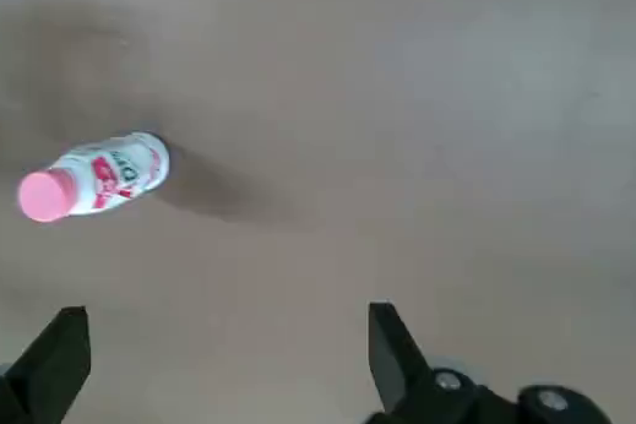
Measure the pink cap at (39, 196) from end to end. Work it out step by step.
Actual size ≈ 4.3 cm
Edge pixels: (18, 201), (76, 190)
Size in pixels = √((76 - 18)² + (201 - 190)²) = 59 px
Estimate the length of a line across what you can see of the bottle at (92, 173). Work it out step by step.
Actual size ≈ 6.0 cm
Edge pixels: (85, 145), (102, 211)
Size in pixels = √((102 - 85)² + (211 - 145)²) = 68 px
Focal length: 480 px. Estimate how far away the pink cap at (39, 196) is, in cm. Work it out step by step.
Distance from the camera = focal length · actual size / size in pixels = 480 · 4.3 / 59 = 35.0 cm
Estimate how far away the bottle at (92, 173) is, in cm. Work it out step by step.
Distance from the camera = focal length · actual size / size in pixels = 480 · 6.0 / 68 = 42.4 cm
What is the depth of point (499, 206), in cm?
49.5
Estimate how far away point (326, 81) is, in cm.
51.0
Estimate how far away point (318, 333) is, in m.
0.542
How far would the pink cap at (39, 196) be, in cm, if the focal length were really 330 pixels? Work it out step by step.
Distance from the camera = focal length · actual size / size in pixels = 330 · 4.3 / 59 = 24.1 cm
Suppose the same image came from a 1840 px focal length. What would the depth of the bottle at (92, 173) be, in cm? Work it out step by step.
Distance from the camera = focal length · actual size / size in pixels = 1840 · 6.0 / 68 = 162.4 cm
